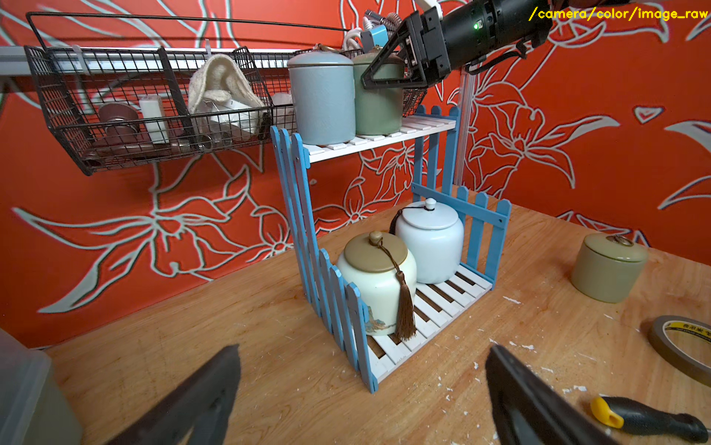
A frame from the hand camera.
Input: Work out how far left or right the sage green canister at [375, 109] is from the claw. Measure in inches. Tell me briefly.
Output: Roughly 0.8 inches right for the sage green canister at [375, 109].
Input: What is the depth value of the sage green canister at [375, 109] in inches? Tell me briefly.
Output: Around 12.9 inches.
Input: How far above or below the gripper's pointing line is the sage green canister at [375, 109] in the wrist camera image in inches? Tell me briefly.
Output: Looks like 2.2 inches up.
